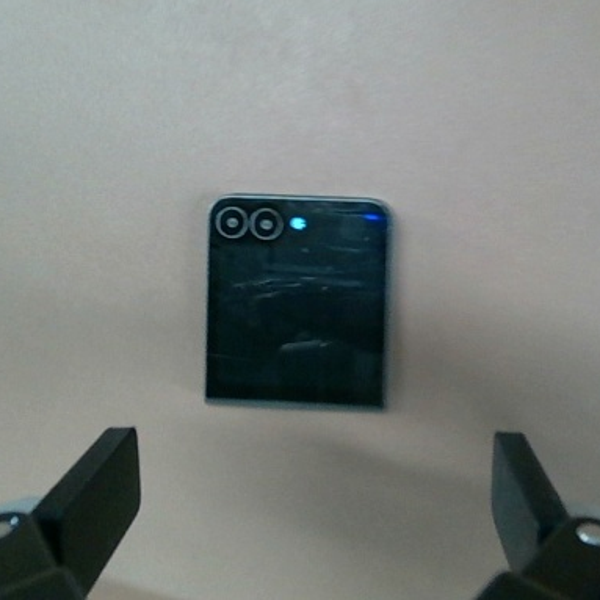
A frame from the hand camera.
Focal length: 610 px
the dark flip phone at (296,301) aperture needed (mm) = 73
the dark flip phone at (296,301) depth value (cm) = 25
